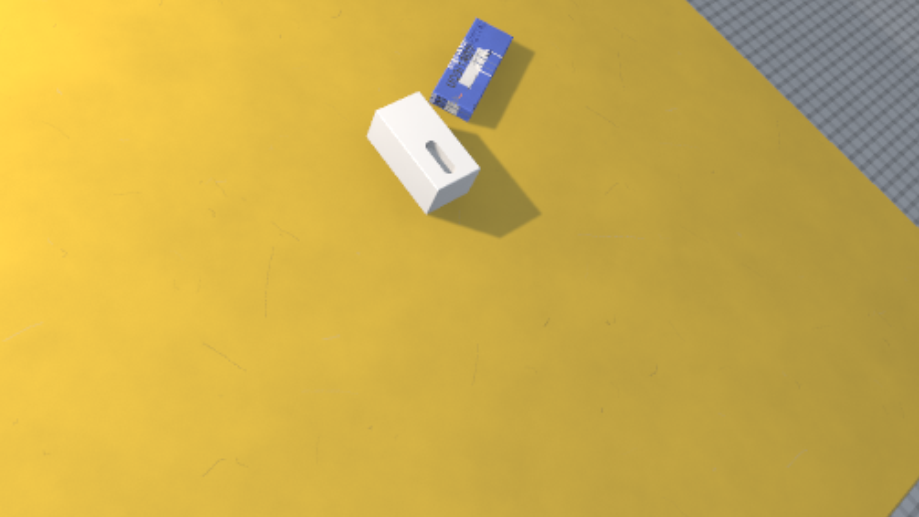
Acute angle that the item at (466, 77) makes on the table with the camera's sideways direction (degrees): 67
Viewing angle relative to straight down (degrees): 33
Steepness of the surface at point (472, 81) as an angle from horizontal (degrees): 0
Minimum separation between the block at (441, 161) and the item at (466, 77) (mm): 21
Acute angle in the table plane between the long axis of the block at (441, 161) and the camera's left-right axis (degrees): 52
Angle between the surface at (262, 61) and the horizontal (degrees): 0
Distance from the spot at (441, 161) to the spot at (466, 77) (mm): 84
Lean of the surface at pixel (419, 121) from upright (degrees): 90
